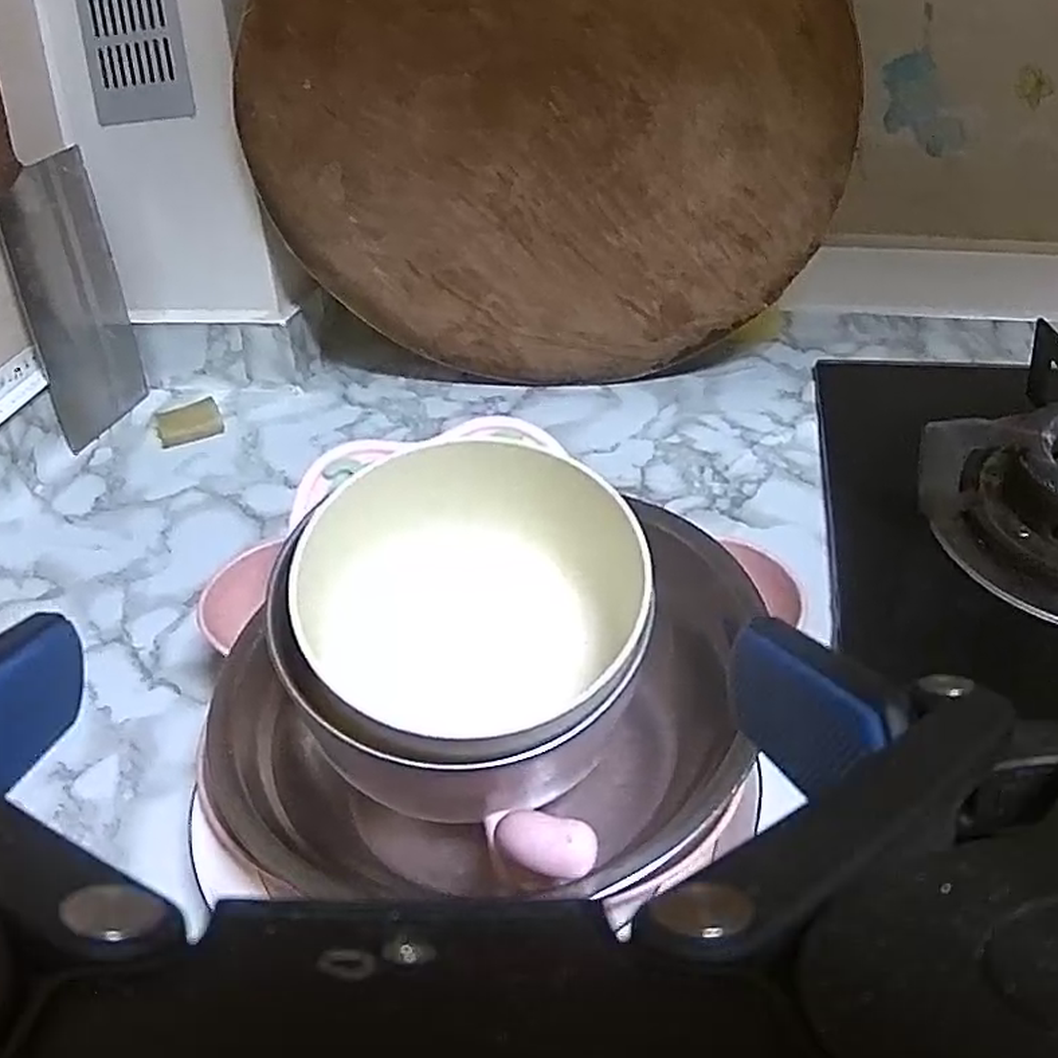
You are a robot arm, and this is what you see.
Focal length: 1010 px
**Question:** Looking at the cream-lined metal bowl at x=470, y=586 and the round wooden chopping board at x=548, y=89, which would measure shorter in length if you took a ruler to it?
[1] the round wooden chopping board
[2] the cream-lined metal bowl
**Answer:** 2

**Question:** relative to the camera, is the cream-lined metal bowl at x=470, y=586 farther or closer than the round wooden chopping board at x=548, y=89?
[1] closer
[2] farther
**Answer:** 1

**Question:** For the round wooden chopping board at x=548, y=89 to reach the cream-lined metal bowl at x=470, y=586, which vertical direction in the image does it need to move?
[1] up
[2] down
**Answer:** 2

